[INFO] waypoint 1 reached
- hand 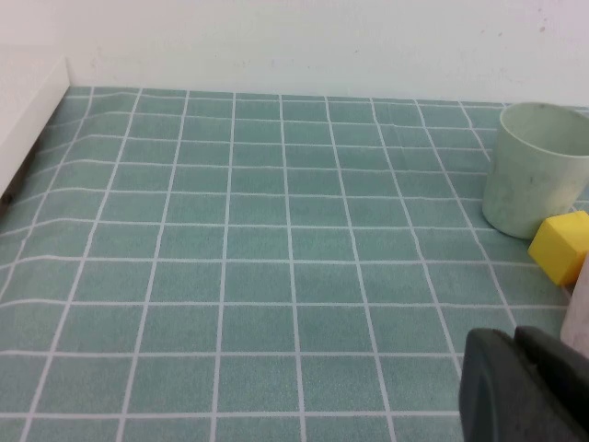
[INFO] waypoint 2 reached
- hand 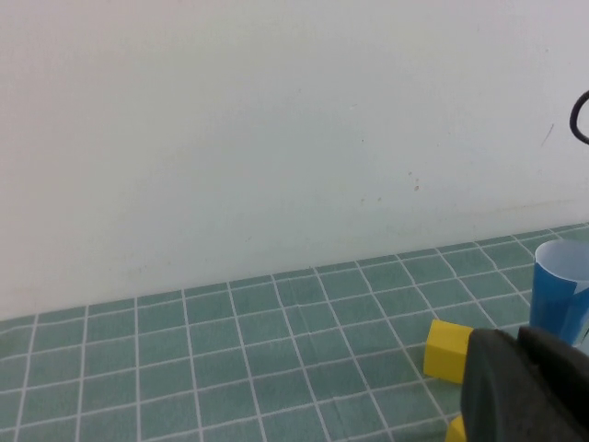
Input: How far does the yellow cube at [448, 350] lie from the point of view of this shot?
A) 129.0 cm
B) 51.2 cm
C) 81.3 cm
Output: B)
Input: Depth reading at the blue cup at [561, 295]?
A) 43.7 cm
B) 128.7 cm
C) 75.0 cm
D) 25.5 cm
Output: A)
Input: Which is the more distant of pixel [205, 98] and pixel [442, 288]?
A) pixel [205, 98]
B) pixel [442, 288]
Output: B)
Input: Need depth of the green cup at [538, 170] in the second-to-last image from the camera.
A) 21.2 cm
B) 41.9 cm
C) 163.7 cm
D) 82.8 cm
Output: B)
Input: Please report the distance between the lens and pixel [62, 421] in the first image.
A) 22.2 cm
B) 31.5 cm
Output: B)
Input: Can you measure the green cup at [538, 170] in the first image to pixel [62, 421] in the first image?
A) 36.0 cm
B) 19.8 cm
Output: A)
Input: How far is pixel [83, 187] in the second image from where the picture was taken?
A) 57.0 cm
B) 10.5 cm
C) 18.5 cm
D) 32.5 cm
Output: A)
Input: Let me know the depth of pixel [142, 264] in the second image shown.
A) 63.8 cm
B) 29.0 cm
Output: A)
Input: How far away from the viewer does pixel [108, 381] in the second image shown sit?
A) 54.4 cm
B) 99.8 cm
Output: A)
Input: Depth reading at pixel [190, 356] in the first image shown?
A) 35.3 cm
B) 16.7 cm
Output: A)
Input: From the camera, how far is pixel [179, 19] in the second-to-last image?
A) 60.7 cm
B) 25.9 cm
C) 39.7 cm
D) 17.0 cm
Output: A)
